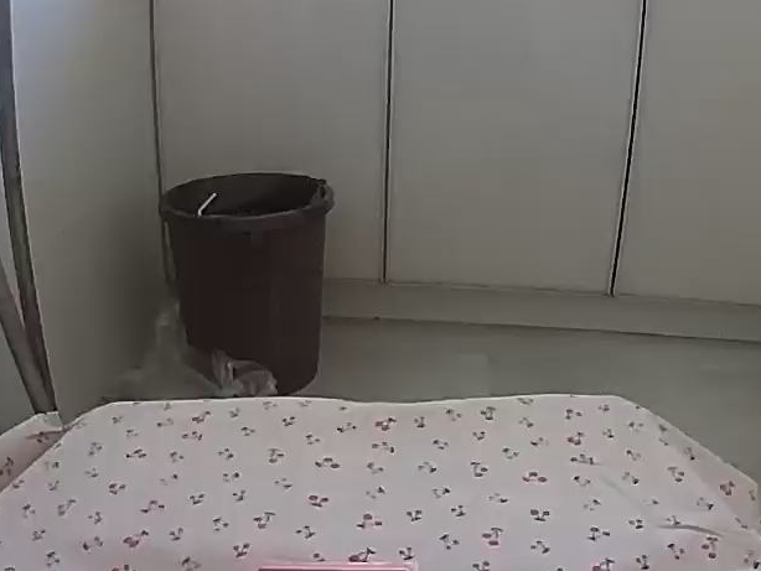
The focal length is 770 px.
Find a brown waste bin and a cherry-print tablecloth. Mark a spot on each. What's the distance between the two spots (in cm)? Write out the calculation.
Brown waste bin: pixel (246, 278), depth ≈ 104.3 cm
Cherry-print tablecloth: pixel (277, 482), depth ≈ 54.0 cm
Gap across the image ≈ 24.6 cm
Depth gap = 104.3 − 54.0 = 50.3 cm
Straight-line distance = √(gap across the image² + depth gap²) = √(24.6² + 50.3²) = 56.0 cm
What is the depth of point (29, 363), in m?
0.639
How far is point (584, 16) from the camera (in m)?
1.095
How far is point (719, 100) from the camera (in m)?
1.140
